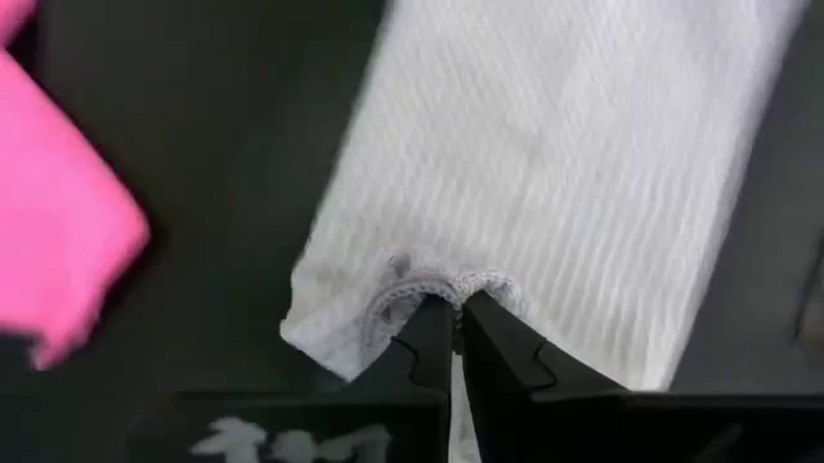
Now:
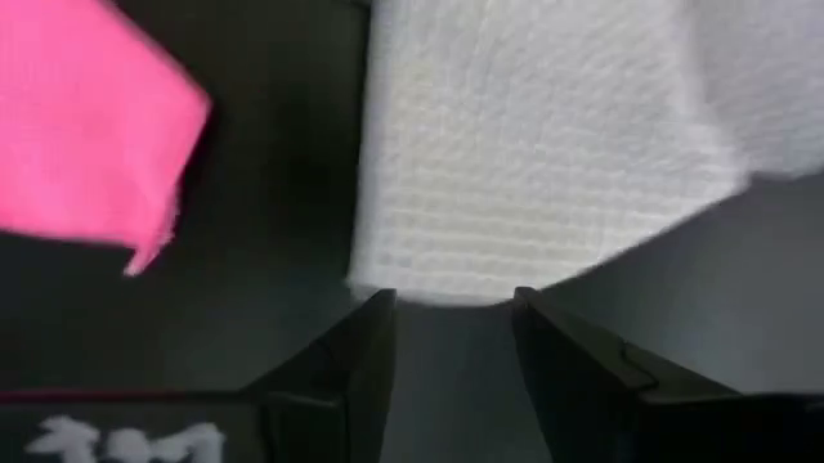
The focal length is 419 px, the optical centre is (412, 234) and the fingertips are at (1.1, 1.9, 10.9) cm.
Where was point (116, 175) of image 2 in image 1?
[52, 272]
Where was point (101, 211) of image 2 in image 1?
[28, 301]
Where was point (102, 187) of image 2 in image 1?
[36, 280]
